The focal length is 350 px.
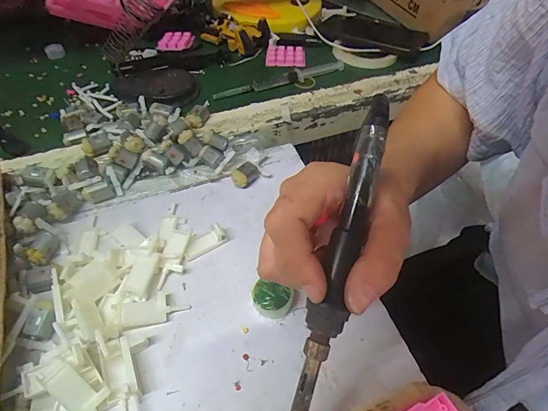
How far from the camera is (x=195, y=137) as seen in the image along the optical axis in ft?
1.27

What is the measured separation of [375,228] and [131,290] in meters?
0.21

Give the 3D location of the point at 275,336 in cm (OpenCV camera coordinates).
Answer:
(0.2, 10.4, 28.0)

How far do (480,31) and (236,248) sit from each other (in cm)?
27.9

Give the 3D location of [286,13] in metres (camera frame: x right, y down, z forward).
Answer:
(0.021, -0.320, 0.590)

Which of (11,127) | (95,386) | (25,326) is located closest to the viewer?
(95,386)

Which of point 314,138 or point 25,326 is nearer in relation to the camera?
point 25,326

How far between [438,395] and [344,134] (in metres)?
0.34

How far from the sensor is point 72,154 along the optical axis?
1.272 ft

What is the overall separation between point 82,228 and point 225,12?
1.374 ft

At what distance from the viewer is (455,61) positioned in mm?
323

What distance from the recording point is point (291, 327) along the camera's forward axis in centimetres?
28.4

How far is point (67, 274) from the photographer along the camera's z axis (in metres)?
0.30

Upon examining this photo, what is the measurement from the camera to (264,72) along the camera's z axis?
511mm

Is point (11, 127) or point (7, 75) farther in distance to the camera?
point (7, 75)

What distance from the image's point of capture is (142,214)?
359 millimetres

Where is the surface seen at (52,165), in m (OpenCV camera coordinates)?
(-0.237, -0.043, 0.378)

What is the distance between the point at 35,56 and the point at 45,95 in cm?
10.9

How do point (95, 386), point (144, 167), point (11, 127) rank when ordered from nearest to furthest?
point (95, 386), point (144, 167), point (11, 127)

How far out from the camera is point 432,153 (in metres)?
0.30

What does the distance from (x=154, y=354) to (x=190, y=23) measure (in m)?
0.53

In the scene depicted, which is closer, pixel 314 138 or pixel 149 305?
pixel 149 305

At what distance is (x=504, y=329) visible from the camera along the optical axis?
299mm
